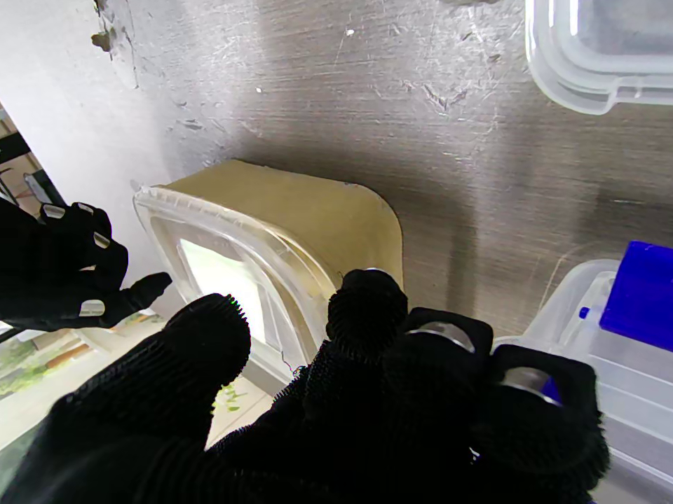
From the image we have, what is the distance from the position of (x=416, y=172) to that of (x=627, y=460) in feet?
0.527

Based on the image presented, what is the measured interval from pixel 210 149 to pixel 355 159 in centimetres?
12.4

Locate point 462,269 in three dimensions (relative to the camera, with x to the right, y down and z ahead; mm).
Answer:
(57, 8, 181)

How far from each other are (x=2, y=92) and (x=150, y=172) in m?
0.370

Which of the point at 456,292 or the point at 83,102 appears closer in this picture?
the point at 456,292

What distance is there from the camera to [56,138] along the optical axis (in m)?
0.472

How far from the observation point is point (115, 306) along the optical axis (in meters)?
0.267

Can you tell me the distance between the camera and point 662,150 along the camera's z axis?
0.114 m

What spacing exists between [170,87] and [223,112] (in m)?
0.055

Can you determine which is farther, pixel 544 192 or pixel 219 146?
pixel 219 146

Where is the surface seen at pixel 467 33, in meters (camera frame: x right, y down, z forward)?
(0.041, -0.068, 0.127)

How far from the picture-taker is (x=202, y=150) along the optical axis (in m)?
0.269

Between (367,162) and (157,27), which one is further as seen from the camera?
(157,27)

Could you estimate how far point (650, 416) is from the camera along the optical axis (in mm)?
86

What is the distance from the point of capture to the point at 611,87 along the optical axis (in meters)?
0.106

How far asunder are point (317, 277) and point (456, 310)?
83mm

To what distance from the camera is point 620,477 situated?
0.186 meters

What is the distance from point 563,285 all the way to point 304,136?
0.132 meters

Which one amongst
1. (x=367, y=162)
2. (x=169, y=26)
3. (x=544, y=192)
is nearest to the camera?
(x=544, y=192)

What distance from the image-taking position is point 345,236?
0.541ft

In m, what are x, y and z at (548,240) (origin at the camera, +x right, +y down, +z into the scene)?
(0.077, -0.004, 0.148)

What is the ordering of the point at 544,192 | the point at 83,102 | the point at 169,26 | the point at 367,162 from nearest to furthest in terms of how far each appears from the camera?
1. the point at 544,192
2. the point at 367,162
3. the point at 169,26
4. the point at 83,102

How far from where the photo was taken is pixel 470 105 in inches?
5.47
